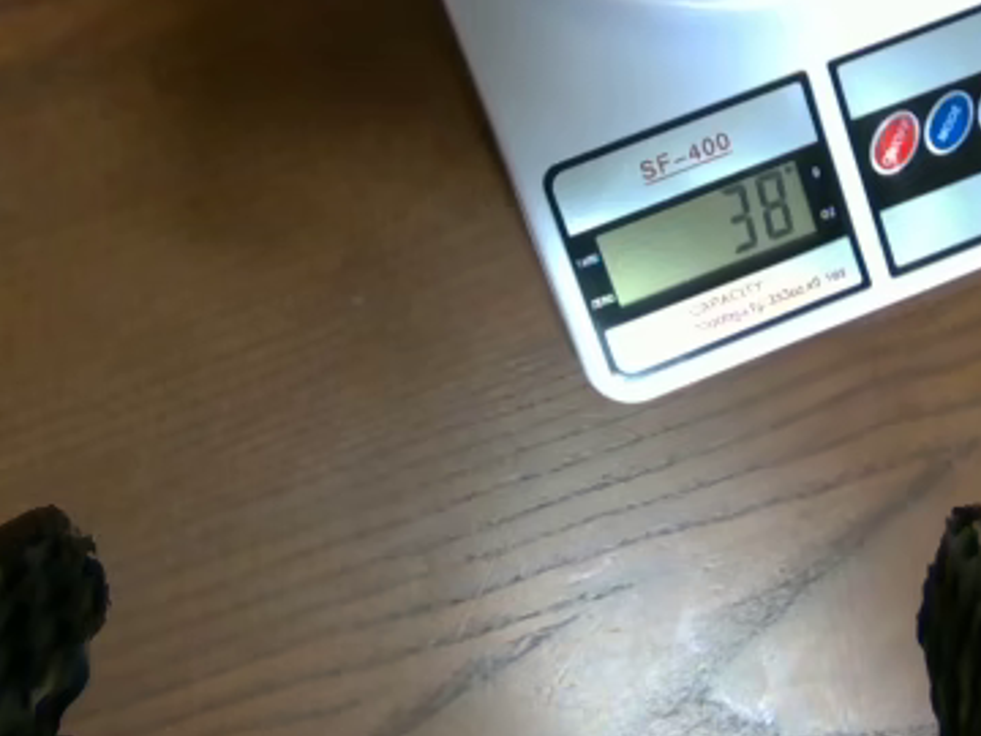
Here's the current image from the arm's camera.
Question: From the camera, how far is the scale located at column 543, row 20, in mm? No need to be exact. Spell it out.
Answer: Two hundred four millimetres

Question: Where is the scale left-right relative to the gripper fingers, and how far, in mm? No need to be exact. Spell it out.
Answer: Five millimetres to the right

